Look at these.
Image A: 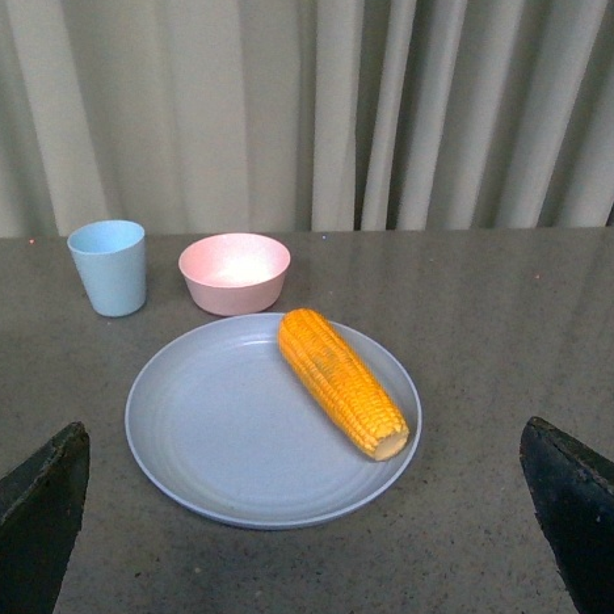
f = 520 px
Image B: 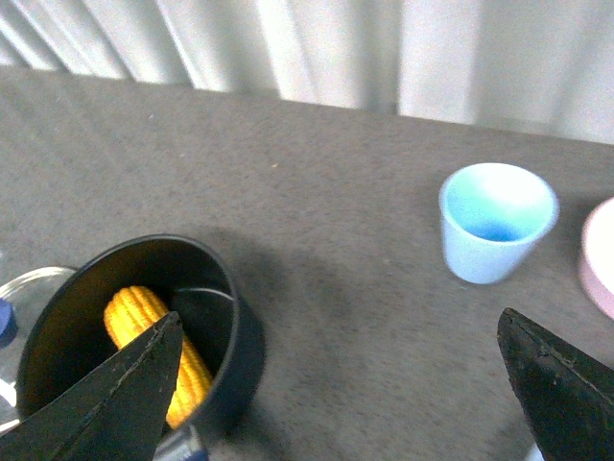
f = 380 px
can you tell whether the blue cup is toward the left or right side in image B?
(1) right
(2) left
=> 1
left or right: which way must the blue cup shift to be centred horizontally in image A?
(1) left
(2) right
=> 2
